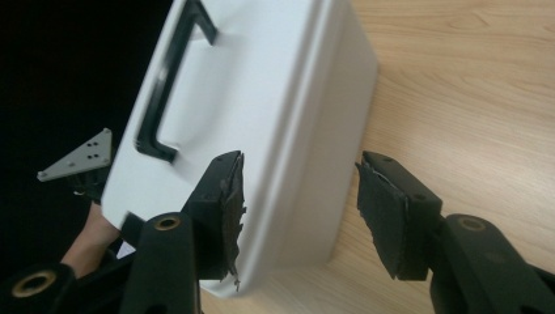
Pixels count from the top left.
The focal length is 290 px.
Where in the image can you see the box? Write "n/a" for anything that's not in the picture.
<275, 118>
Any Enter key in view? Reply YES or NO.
NO
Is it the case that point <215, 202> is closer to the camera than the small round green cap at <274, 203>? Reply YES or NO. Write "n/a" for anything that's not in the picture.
n/a
